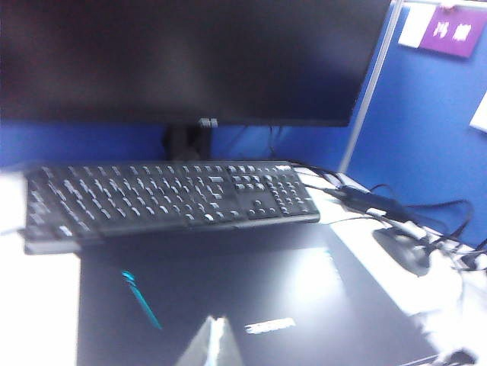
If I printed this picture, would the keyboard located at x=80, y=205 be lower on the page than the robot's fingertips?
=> no
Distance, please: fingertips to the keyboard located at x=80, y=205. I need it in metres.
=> ~0.425 metres
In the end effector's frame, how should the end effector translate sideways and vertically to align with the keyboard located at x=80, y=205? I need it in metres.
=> left 0.219 metres / down 0.169 metres
